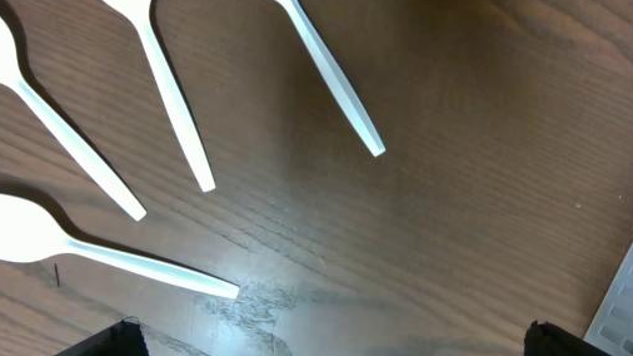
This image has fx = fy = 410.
1. Of the gripper's left or right sides in the wrist camera view, which one lacks the cutlery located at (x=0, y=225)?
right
2. To get the cutlery farther from the gripper, should someone slide it right or left in the camera image?
left
